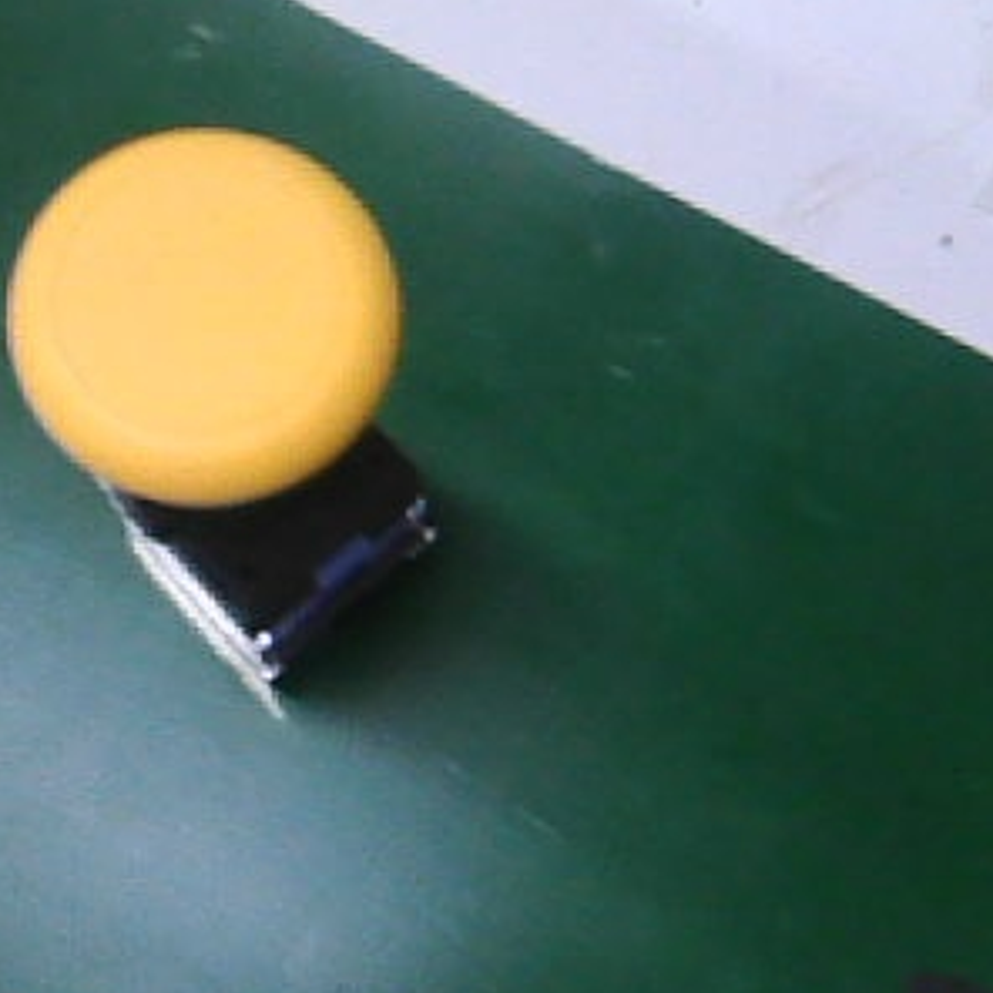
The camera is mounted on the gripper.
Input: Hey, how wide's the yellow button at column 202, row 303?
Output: Around 3.6 cm, I'd say.
